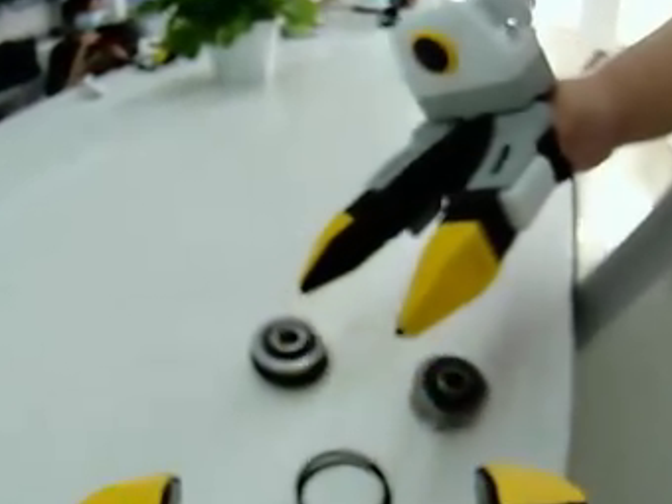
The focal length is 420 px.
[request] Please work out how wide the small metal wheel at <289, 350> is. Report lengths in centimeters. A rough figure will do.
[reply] 4
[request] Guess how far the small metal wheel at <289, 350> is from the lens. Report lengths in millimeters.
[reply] 225
